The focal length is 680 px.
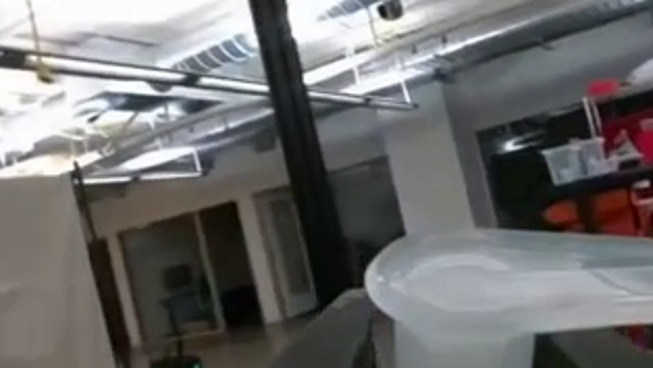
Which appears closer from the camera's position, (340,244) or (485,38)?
(340,244)

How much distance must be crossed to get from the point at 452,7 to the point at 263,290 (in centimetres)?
262.7

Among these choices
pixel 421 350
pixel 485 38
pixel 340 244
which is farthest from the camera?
pixel 485 38

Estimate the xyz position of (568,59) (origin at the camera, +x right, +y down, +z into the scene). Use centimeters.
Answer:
(195.5, -100.4, 527.2)

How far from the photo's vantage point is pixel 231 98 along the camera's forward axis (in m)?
5.60

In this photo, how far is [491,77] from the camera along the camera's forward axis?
5.51 metres

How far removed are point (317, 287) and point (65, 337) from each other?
6.899ft

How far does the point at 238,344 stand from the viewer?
5103mm

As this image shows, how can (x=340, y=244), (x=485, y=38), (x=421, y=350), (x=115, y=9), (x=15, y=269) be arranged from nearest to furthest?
(x=421, y=350), (x=340, y=244), (x=15, y=269), (x=115, y=9), (x=485, y=38)

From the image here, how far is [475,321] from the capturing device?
0.238ft

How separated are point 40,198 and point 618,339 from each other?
2.87 metres

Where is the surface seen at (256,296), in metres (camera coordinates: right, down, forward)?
(-0.534, 0.882, 5.282)

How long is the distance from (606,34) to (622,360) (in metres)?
5.68

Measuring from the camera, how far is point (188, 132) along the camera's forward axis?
563.7 centimetres

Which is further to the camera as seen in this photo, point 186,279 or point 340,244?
point 186,279

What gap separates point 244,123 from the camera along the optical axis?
5577mm

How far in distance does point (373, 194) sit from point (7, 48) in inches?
114.92

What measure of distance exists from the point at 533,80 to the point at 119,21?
124.97 inches

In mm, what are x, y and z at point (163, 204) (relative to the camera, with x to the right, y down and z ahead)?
(-1349, 175, 5678)

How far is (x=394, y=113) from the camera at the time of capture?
572.9 centimetres

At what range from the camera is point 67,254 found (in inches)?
107.81

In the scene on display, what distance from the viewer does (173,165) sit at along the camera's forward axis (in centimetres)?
566.7

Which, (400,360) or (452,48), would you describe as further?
(452,48)
